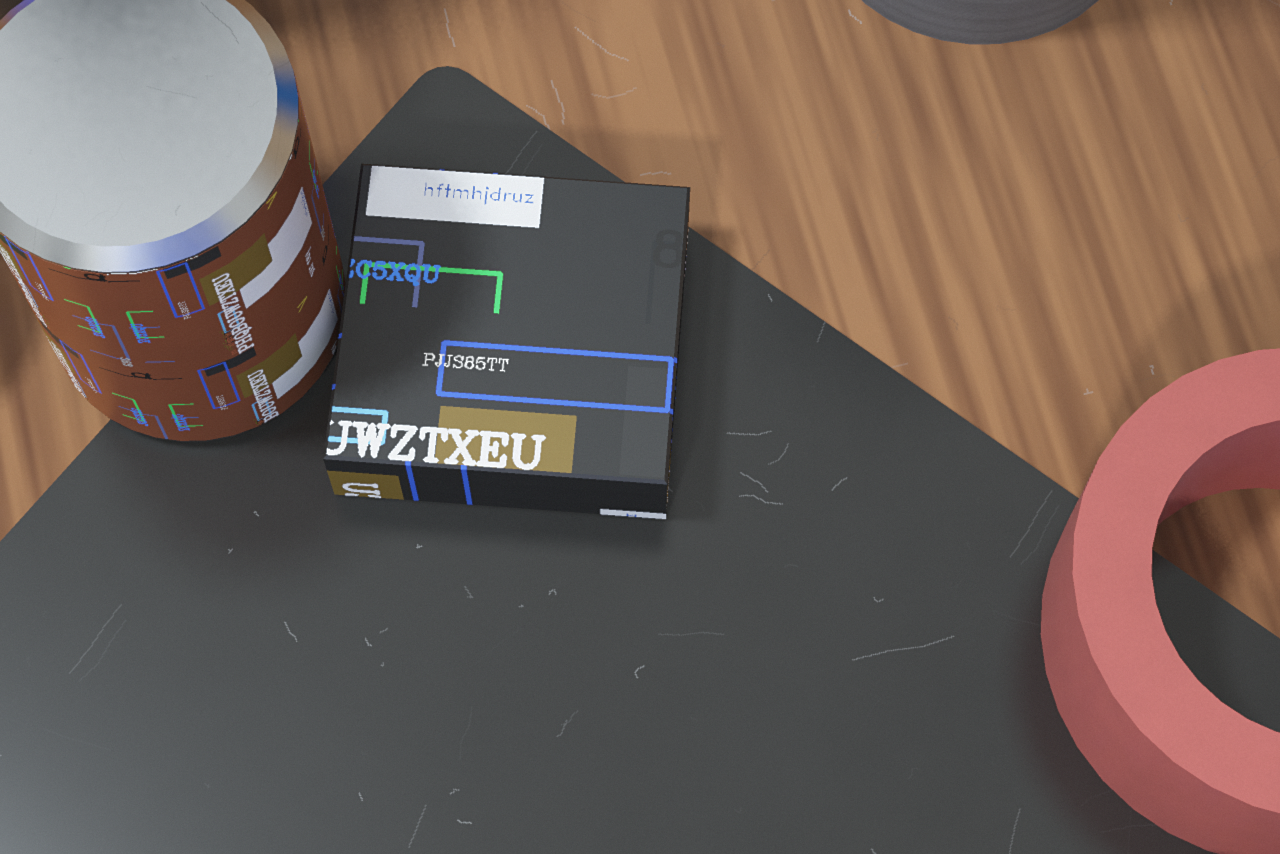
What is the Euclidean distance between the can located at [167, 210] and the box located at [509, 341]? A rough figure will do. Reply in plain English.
That's roughly 11 centimetres.
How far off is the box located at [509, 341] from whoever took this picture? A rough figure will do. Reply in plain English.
The depth is 62 centimetres.
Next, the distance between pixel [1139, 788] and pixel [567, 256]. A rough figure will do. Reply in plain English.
roughly 19 centimetres
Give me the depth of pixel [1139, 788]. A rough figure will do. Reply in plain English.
About 60 centimetres from the camera.
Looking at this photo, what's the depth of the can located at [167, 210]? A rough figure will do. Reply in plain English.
Roughly 54 centimetres from the viewpoint.
